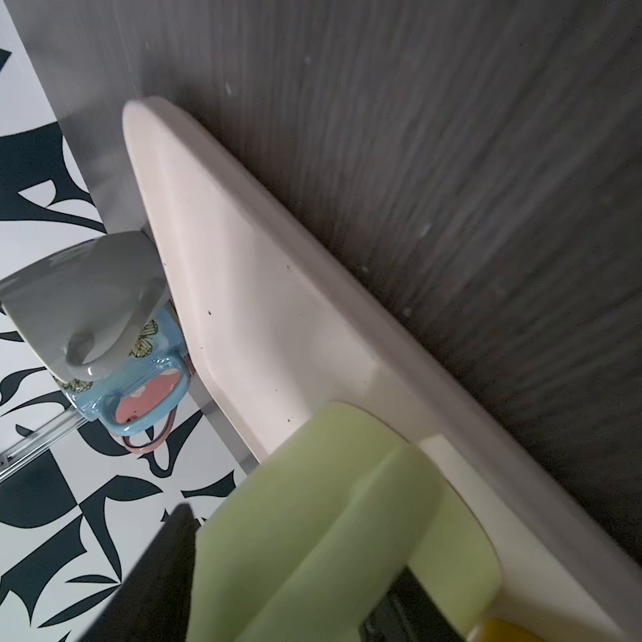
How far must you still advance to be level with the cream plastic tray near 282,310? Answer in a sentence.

In the gripper's forward direction, the gap from the tips to the cream plastic tray near 282,310 measures 6.1 centimetres.

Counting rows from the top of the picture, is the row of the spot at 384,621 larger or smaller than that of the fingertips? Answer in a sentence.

The row number is larger for the spot at 384,621.

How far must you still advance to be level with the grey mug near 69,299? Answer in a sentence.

In the gripper's forward direction, the gap from the tips to the grey mug near 69,299 measures 15.4 centimetres.

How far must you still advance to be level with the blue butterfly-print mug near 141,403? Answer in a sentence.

In the gripper's forward direction, the gap from the tips to the blue butterfly-print mug near 141,403 measures 19.4 centimetres.

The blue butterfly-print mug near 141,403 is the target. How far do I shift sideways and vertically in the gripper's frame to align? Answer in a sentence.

Aligning the claw with the blue butterfly-print mug near 141,403 in the gripper frame takes 12.2 centimetres left and 11.4 centimetres down.

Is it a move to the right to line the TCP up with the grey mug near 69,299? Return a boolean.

False

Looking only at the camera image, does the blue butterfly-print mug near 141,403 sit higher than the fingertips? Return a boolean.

True.

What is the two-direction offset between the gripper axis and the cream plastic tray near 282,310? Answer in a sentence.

To line the gripper up with the cream plastic tray near 282,310 in its own frame, it should move 0.1 centimetres right and 3.1 centimetres up.

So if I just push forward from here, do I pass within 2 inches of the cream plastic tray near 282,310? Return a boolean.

True

